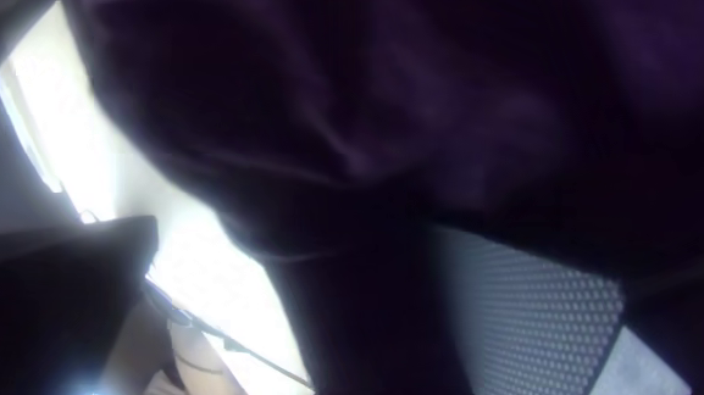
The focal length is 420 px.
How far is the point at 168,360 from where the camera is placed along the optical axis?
2.202 meters

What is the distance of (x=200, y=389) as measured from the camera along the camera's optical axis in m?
1.943

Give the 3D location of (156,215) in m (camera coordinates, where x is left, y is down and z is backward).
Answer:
(0.195, 0.023, -0.392)

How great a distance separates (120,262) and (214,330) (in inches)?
18.72

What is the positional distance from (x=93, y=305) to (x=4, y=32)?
136 mm

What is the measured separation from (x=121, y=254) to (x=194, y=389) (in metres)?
2.284

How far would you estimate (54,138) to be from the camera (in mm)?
524

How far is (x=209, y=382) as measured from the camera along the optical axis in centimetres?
190.0

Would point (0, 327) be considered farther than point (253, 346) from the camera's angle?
No

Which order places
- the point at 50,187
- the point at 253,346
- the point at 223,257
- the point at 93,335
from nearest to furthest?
1. the point at 93,335
2. the point at 223,257
3. the point at 253,346
4. the point at 50,187

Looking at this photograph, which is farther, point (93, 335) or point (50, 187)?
point (50, 187)

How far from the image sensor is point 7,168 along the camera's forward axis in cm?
119.3

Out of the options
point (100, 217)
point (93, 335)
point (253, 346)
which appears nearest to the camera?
point (93, 335)

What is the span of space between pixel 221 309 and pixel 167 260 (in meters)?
0.090

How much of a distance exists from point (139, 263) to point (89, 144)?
42.3 centimetres

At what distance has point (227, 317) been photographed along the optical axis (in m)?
0.446

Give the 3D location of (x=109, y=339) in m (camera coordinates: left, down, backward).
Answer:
(0.052, 0.034, -0.078)

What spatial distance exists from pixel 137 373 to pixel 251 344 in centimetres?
214.9

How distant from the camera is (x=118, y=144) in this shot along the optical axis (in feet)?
1.162

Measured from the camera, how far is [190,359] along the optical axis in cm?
191.3

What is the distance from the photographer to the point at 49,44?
34.2 cm

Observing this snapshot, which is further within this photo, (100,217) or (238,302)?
(100,217)

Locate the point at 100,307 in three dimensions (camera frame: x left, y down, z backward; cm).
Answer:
(5.1, 2.6, -7.5)
